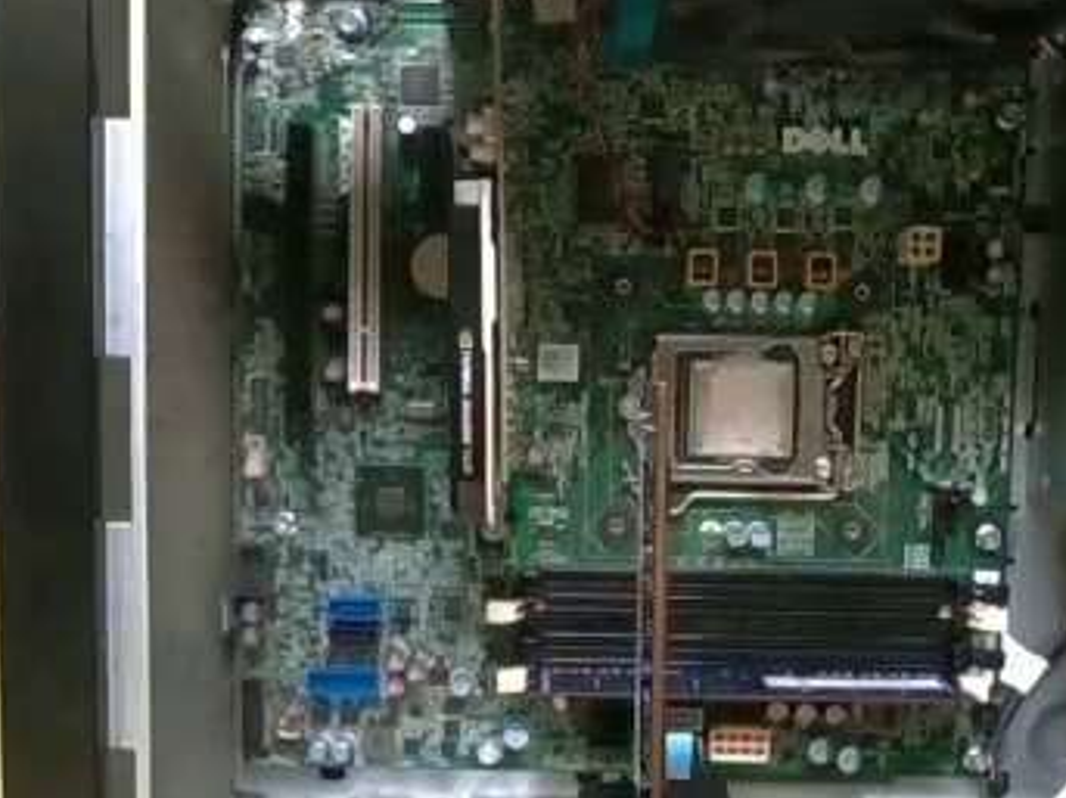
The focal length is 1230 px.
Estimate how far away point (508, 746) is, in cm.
39.8
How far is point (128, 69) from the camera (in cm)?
23.2
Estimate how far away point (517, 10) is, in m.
0.366
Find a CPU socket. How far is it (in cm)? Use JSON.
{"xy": [762, 411], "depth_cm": 38.4}
